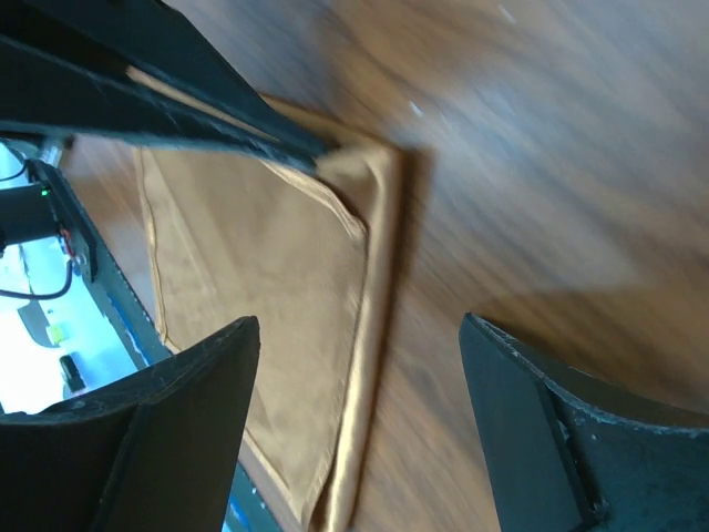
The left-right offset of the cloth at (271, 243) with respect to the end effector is 4.5 cm to the left.
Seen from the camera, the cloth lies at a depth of 22.1 cm.
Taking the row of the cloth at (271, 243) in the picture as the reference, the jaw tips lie below it.
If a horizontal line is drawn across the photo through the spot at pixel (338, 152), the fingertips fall below it.
